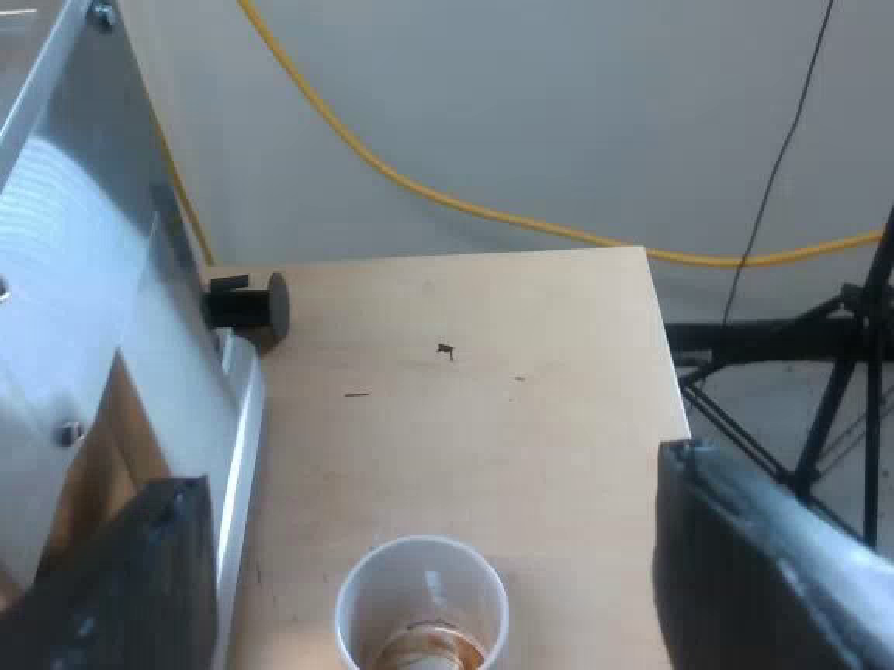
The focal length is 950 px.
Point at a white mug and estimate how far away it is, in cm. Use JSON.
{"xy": [422, 604], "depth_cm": 50.4}
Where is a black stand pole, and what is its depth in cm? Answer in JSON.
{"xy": [851, 340], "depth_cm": 120.3}
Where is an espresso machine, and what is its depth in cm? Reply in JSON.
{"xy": [72, 376], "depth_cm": 35.4}
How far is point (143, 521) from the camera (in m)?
0.099
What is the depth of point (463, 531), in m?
0.579
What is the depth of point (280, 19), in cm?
109.0
